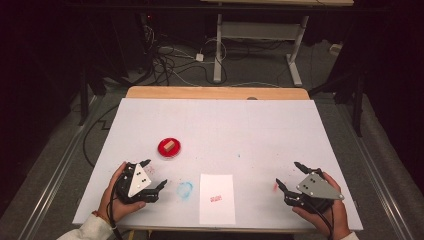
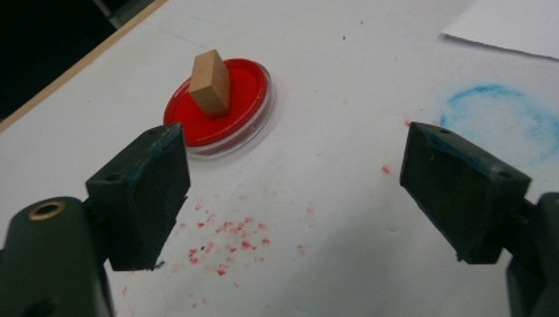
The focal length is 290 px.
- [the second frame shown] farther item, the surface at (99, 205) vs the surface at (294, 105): the surface at (294, 105)
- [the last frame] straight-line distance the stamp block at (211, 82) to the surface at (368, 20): 124mm
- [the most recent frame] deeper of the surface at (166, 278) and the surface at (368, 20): the surface at (368, 20)
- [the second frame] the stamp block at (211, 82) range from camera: 164mm
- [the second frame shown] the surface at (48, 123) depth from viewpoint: 297mm
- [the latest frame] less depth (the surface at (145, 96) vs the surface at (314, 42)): the surface at (314, 42)
